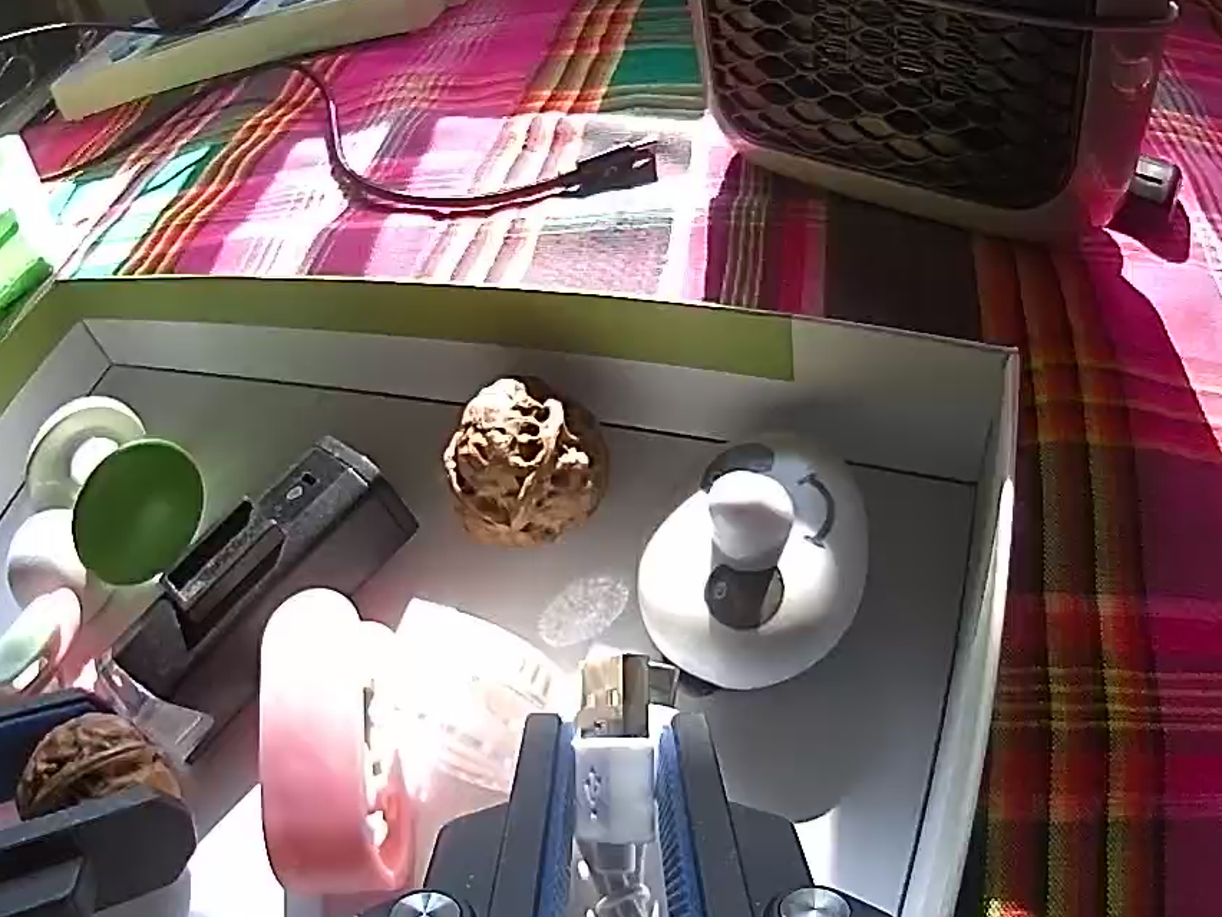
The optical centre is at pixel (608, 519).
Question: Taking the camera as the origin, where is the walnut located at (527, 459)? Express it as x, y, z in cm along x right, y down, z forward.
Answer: (-1.3, -1.0, 14.9)

